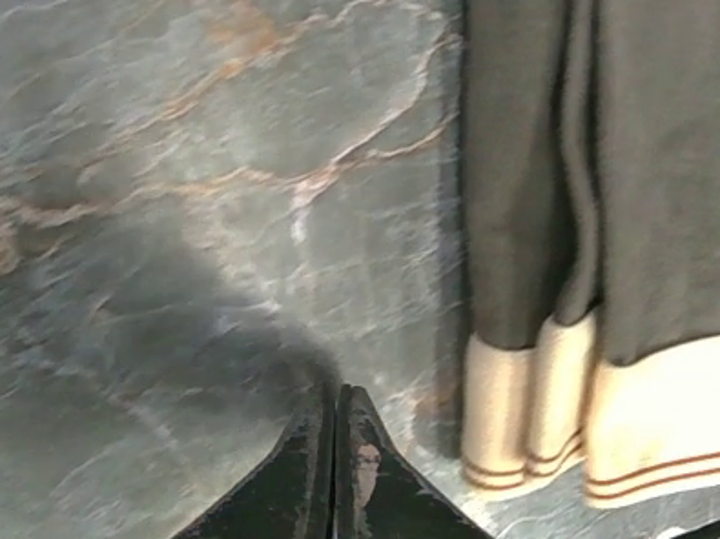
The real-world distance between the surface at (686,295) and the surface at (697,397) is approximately 21 mm.
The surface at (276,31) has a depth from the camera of 128 mm.
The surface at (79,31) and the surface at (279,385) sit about 69 mm from each other.
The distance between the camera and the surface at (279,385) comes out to 146 mm.
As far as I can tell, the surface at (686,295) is 149 mm from the camera.
